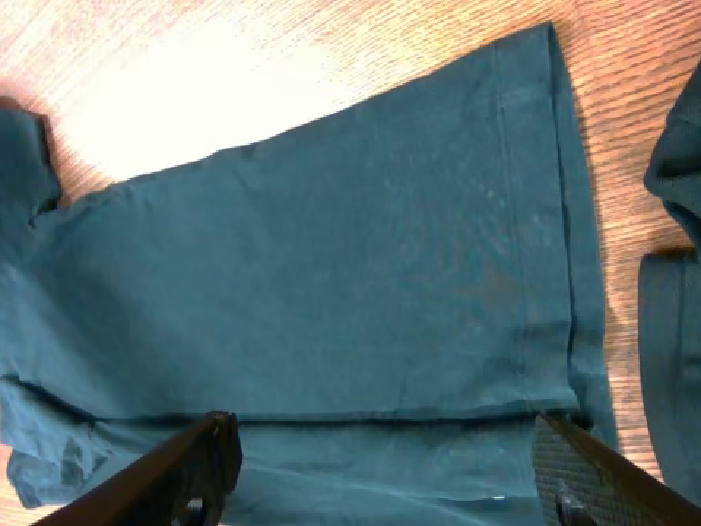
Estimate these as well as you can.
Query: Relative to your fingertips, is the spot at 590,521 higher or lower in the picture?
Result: lower
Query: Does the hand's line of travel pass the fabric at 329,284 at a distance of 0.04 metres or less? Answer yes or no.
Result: no
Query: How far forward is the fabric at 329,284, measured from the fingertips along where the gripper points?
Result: 0.162 metres
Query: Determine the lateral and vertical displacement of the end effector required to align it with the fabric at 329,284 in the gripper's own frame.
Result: left: 0.032 metres; down: 0.050 metres
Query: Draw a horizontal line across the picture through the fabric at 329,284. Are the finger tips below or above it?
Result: below
